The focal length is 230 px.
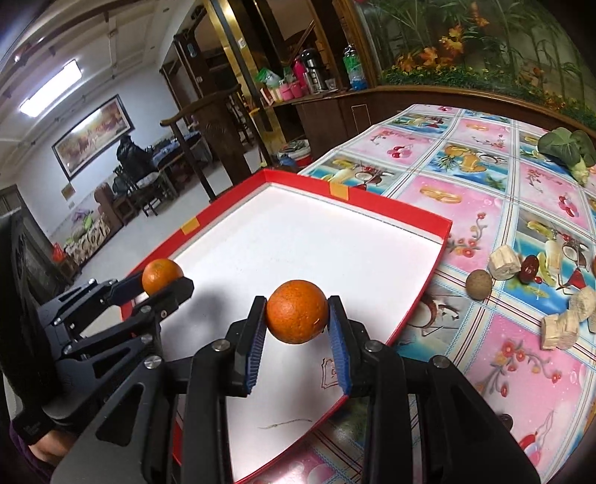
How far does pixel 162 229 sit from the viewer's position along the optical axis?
2408 millimetres

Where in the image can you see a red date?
[529, 268]

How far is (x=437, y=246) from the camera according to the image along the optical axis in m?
0.170

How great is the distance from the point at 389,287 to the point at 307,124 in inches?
65.22

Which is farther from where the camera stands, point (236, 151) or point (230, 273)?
point (236, 151)

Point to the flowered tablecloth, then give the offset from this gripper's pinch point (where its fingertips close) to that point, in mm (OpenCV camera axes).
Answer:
[484, 209], offset (202, -76, 53)

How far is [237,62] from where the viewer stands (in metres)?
1.613

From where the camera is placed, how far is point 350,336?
0.085 metres

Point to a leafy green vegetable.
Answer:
[566,145]

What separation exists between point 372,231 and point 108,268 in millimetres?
3311

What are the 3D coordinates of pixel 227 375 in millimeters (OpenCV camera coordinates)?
(-23, 45, 67)

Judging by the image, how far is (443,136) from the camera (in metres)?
0.326

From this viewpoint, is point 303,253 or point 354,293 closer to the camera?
point 354,293

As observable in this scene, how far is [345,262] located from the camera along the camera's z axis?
19.1 centimetres

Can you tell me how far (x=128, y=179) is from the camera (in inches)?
103.11

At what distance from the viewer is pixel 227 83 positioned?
3480mm

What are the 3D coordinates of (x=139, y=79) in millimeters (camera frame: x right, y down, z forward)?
(-3238, -3445, 2944)

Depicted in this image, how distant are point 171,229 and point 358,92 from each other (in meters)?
2.241

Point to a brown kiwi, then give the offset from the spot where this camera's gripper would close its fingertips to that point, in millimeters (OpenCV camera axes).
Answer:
(479, 285), offset (126, -9, -10)

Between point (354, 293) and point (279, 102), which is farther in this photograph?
point (279, 102)

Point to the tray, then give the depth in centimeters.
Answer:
(391,207), 19.8 centimeters

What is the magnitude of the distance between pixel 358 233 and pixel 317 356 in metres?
0.119
